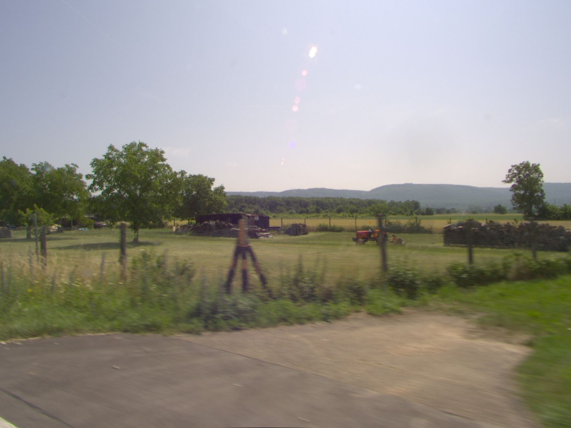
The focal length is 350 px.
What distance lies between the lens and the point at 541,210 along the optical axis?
247 ft

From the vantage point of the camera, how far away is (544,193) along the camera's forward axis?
76413 mm

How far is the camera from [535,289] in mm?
10052

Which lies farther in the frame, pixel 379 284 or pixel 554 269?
pixel 554 269

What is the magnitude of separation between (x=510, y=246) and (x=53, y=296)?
2592 cm

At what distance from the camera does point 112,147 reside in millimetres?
28915

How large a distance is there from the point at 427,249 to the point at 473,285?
13.1 m

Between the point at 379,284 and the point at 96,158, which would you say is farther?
the point at 96,158

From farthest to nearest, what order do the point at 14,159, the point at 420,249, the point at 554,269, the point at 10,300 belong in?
the point at 14,159, the point at 420,249, the point at 554,269, the point at 10,300

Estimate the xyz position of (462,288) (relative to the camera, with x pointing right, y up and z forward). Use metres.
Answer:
(4.76, -1.93, 9.77)

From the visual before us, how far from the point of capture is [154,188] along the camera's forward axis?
2861 centimetres

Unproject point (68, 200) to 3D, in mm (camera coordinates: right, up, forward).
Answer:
(-25142, 1518, 39141)

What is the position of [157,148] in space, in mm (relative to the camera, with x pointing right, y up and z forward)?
(-11027, 5416, 29482)

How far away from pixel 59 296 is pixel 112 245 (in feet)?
76.2

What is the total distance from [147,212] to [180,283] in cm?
2420

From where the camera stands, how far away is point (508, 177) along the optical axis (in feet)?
259

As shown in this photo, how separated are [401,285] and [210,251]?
16381 millimetres

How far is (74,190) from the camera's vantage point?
38.9 metres

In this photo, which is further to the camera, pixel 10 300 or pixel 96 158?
pixel 96 158

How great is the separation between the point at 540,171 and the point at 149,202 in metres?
80.8

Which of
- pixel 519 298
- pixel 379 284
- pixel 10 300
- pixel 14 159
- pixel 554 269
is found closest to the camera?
pixel 10 300

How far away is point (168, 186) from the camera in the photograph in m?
30.9

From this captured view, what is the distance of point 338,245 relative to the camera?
25765 mm
